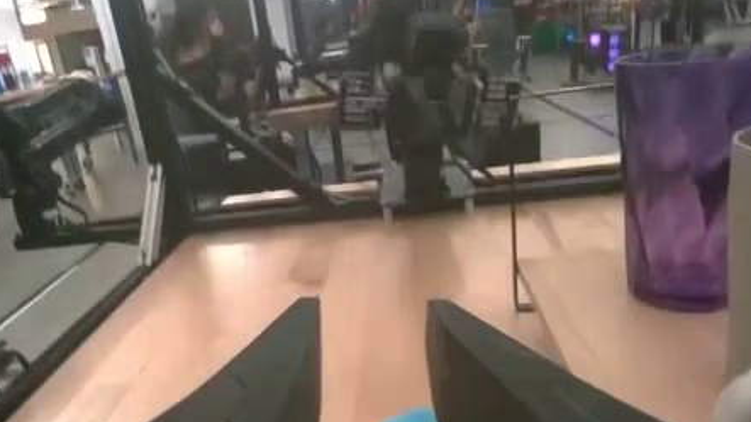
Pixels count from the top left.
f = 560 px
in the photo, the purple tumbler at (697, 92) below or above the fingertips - Above
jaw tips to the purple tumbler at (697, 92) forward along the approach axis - 21.2 cm
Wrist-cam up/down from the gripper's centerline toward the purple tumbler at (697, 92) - Up
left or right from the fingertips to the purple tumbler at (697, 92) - Right
